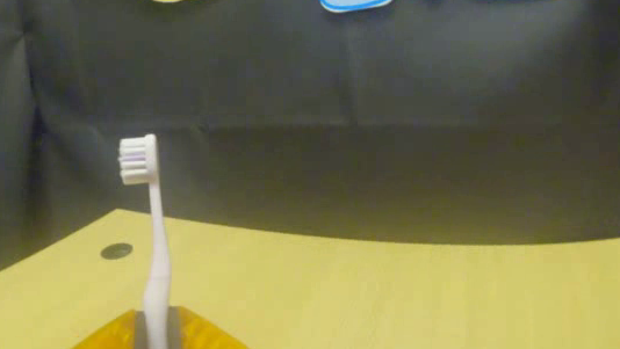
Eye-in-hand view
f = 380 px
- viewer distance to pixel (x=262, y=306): 0.39 m
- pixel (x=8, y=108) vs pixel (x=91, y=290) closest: pixel (x=91, y=290)
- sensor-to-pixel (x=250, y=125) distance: 0.60 m
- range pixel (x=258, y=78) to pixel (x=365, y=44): 0.18 m
